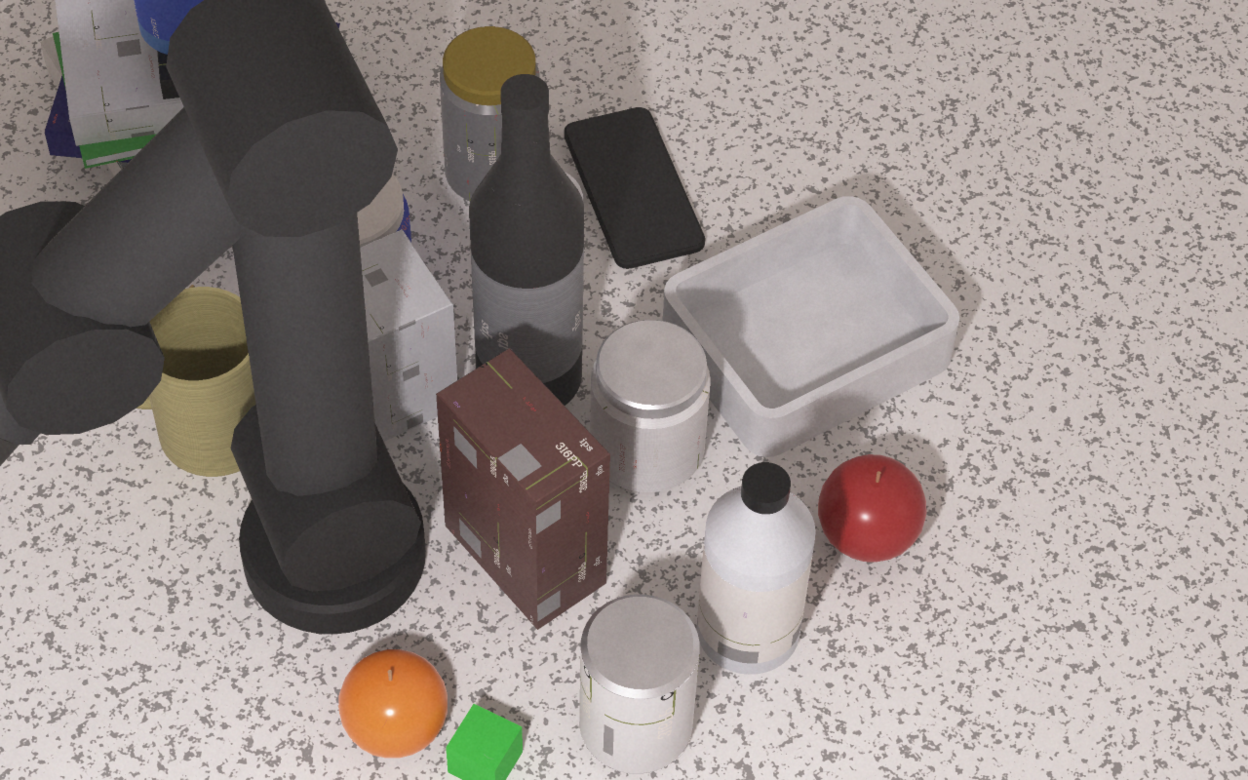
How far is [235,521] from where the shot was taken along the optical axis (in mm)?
1733

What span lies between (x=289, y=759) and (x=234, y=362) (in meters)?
0.300

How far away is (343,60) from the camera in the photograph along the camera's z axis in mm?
1324

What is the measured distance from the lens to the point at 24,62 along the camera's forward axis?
77.63 inches

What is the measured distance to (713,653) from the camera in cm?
167.1

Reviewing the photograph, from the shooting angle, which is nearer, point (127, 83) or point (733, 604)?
point (733, 604)

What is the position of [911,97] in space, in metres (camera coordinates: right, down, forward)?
(0.225, -0.228, 1.971)

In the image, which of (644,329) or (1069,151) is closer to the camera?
(644,329)

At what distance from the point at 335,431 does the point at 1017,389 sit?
0.535 metres

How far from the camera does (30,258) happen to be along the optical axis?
4.773ft

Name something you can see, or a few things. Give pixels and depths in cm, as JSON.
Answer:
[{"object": "jar", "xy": [478, 100], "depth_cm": 180.1}, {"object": "bottle", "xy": [755, 572], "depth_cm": 156.9}]

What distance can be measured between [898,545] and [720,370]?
0.180 meters

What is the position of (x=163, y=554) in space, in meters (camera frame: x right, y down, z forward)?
(-0.314, 0.112, 1.716)

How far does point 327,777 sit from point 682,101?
0.630 m

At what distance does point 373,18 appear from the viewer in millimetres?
2007

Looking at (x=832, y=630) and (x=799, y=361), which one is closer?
(x=832, y=630)

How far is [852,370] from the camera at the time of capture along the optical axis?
175.8 cm

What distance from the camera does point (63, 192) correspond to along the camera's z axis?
1.897 m
